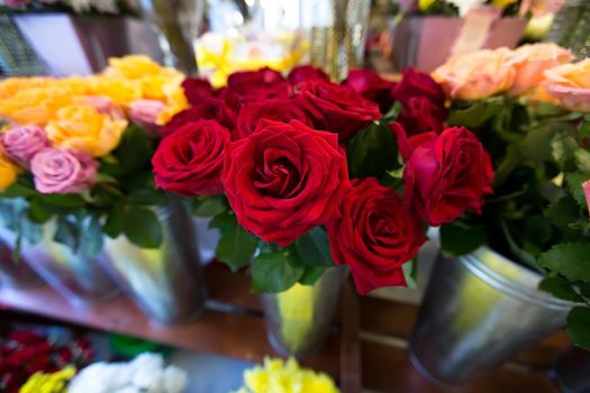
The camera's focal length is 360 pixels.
Planning a pinch grasp: is the red rose at (284, 180) narrower than the 3.6 centimetres finger gap? Yes or no?
No.
In the real world, how wide is the metal vase at (480, 317)? Round it. Spell it out.
Seventeen centimetres.
Check which of the metal vase at (480, 317) and the red rose at (284, 180) is farther from the camera.
The metal vase.
